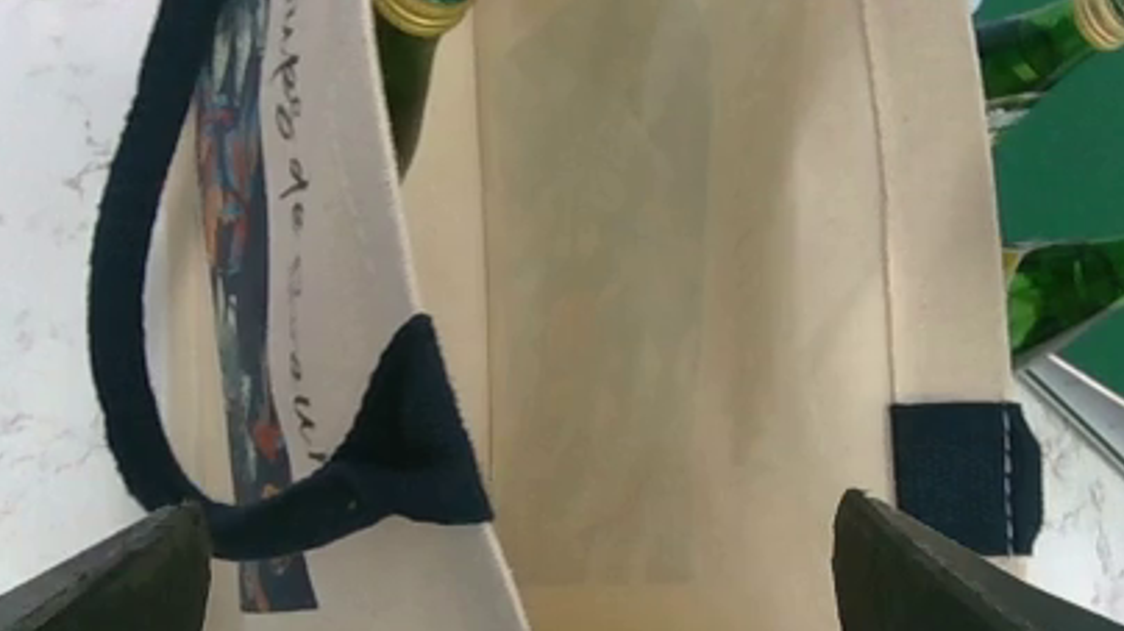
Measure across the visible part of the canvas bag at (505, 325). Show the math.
Physical size ≈ 22.5 cm
Edge pixels: (93, 325), (1002, 325)
Size in the image = 1002 - 93 = 909 px
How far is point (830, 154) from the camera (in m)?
0.294
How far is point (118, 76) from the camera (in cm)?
42.9
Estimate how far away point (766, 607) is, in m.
0.299
